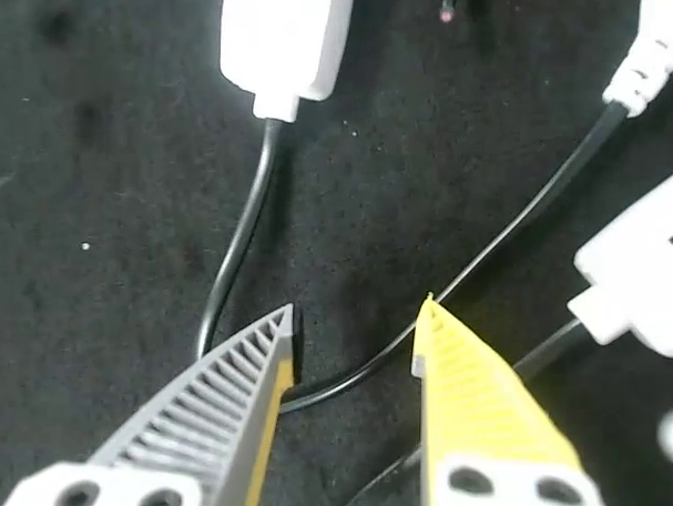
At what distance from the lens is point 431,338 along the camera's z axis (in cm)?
11.1

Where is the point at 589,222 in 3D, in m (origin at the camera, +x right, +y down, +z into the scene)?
(0.062, -0.008, 0.126)

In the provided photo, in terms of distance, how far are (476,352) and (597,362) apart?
0.134ft

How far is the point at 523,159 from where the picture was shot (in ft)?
0.426

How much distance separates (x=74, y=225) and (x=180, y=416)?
10.8 cm

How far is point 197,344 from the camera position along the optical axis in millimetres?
150

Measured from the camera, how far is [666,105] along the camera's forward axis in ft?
0.397

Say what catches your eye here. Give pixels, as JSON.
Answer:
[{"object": "black cable", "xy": [347, 376]}]

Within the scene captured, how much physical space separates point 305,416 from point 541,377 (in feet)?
0.213

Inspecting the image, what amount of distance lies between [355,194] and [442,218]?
0.025 m

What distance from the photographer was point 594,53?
0.125 meters

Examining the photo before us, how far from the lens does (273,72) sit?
131mm

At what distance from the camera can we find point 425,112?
136 millimetres

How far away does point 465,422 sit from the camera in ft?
0.292

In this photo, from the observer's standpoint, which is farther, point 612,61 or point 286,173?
point 286,173

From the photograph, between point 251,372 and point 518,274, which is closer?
point 251,372

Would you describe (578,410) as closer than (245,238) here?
Yes

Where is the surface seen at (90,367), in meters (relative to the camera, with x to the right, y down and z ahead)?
(-0.082, 0.038, 0.168)
